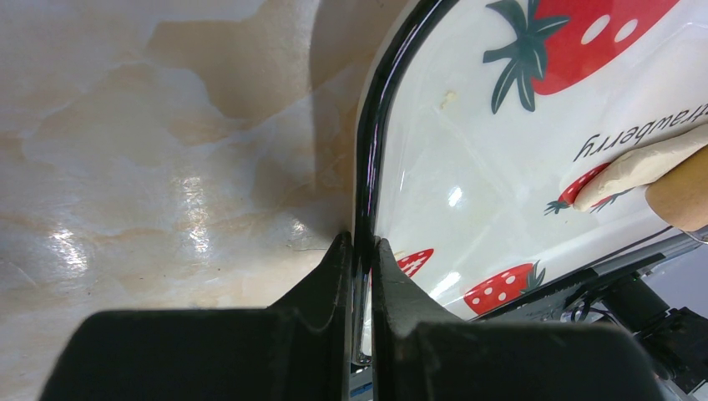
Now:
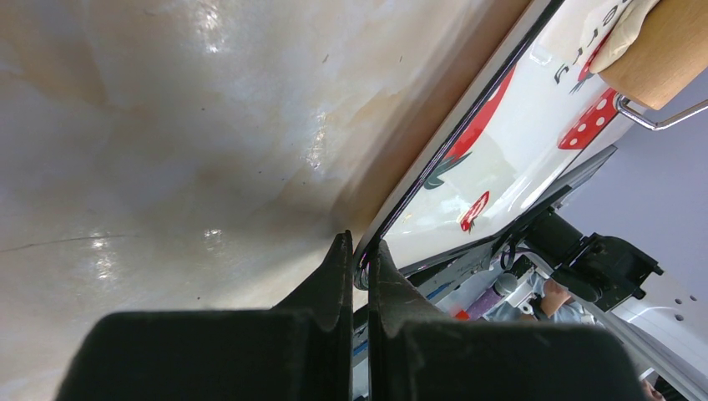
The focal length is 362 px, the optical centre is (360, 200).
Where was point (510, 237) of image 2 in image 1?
[586, 294]
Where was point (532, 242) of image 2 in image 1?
[609, 304]
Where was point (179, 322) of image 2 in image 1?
on the gripper
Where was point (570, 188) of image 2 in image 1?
[664, 257]
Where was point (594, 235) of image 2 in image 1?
[684, 309]
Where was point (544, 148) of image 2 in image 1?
[623, 220]
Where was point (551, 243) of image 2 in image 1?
[631, 308]
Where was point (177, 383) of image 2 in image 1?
on the gripper
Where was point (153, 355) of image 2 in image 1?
on the gripper
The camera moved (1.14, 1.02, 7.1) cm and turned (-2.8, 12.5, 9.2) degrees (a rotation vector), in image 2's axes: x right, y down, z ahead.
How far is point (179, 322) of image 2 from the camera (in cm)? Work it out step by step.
Match in image 1: it moves with the camera, so can't triangulate
Estimated depth ≈ 3.4 cm
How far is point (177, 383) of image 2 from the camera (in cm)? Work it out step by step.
Match in image 1: it moves with the camera, so can't triangulate
Estimated depth ≈ 3.0 cm
